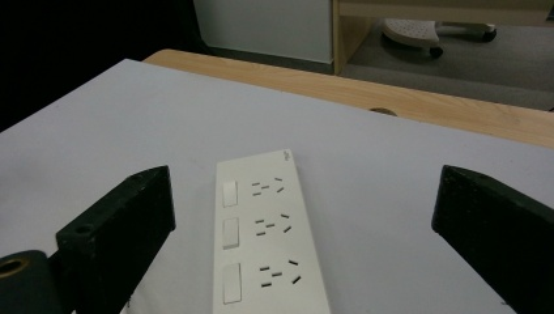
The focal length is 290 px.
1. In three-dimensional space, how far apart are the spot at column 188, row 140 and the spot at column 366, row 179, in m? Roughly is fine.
~0.24 m
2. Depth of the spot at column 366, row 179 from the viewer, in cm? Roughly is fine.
~30 cm
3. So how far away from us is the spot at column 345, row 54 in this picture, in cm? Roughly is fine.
~157 cm
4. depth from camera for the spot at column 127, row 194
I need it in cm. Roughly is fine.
~7 cm
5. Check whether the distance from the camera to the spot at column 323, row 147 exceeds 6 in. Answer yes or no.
yes
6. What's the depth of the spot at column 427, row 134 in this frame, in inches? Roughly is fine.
~13 in
